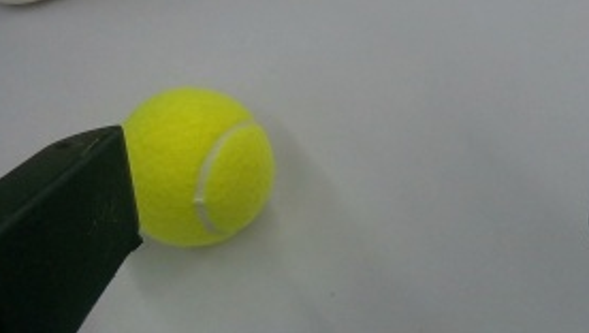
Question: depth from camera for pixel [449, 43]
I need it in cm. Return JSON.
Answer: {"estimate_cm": 29.4}

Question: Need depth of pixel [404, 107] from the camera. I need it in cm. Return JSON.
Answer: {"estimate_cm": 26.3}

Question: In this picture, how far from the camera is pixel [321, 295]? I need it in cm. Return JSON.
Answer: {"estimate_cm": 20.4}

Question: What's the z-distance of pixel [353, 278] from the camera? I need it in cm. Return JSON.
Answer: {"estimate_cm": 20.8}

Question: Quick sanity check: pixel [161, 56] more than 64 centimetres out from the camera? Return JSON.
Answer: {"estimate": false}

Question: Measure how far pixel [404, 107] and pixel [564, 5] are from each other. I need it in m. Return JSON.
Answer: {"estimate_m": 0.167}

